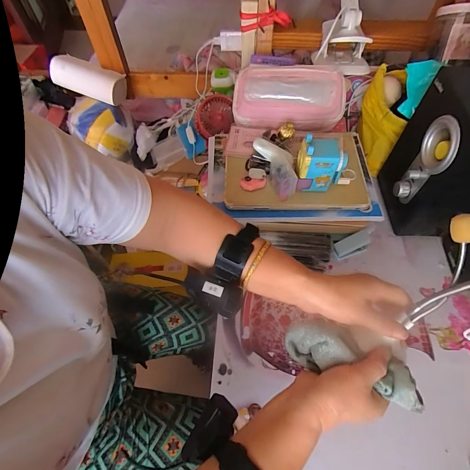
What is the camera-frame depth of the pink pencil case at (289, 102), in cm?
54.7
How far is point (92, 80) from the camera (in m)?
0.81
